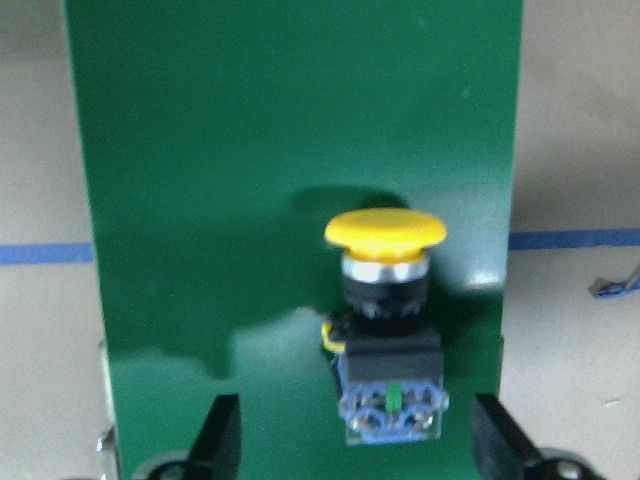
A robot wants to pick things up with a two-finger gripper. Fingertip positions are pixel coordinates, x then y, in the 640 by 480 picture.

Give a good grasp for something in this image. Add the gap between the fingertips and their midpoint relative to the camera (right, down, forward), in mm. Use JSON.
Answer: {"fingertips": [[303, 322], [453, 317]], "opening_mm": 56, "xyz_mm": [20, 29, 168]}

